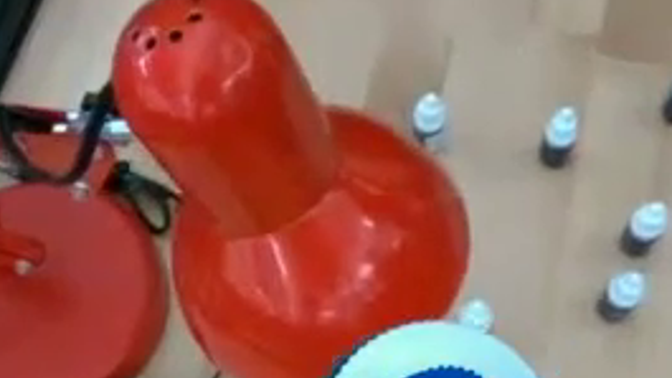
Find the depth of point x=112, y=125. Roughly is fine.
29 centimetres
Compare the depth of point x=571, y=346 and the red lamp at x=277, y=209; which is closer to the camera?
The red lamp at x=277, y=209
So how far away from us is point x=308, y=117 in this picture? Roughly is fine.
27 centimetres
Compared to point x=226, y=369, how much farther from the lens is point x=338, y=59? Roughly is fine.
24 centimetres
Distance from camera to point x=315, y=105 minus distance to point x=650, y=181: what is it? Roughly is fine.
-23 centimetres
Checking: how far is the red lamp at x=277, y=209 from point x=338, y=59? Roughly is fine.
31 centimetres
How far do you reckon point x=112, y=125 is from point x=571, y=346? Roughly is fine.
29 centimetres
